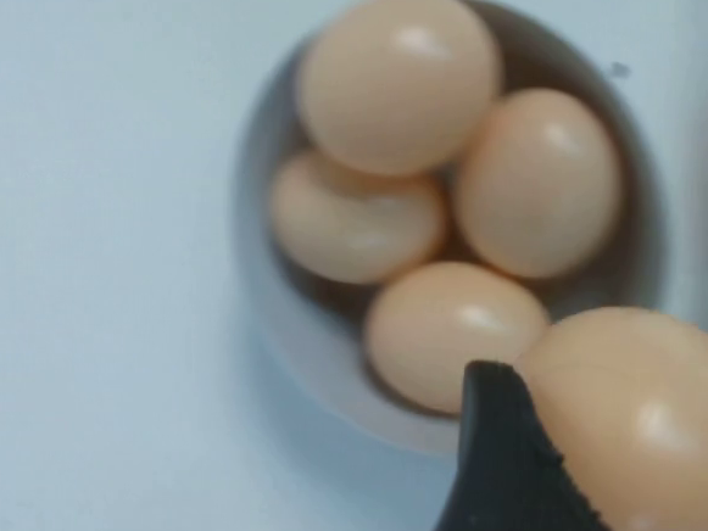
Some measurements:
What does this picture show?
A dark gripper finger is next to an egg, above a round bowl with more eggs in it on a pale surface.
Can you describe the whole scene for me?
A round, greyish bowl holding several light brown eggs sits on a pale, plain surface. In the lower right, another egg is close to the camera beside a dark gripper finger. The view is from above and a little blurry.
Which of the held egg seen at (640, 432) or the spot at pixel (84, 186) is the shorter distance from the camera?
held egg seen at (640, 432)
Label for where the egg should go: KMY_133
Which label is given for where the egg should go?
The egg should go to KMY_133.
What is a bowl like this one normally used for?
Holding food or small items.
